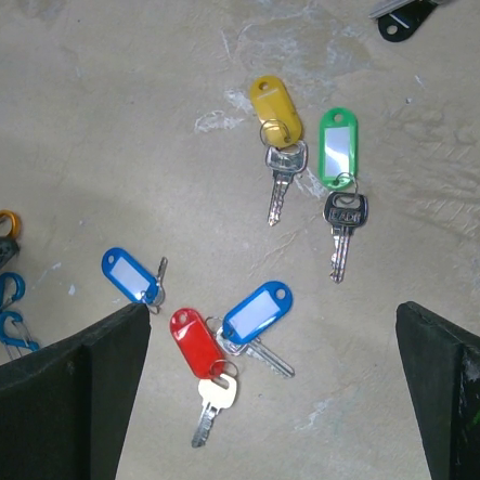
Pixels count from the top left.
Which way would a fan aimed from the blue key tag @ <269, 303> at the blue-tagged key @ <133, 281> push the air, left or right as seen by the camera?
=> Left
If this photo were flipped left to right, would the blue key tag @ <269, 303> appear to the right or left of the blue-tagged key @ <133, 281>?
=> Left
